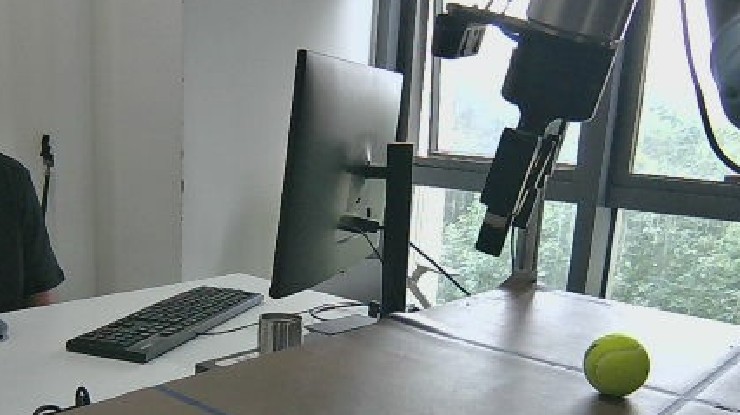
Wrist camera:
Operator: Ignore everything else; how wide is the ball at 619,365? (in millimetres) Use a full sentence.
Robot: Measured across, the ball at 619,365 comes to 63 millimetres.
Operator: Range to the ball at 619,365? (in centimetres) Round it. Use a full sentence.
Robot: From the lens, the ball at 619,365 is about 83 centimetres away.
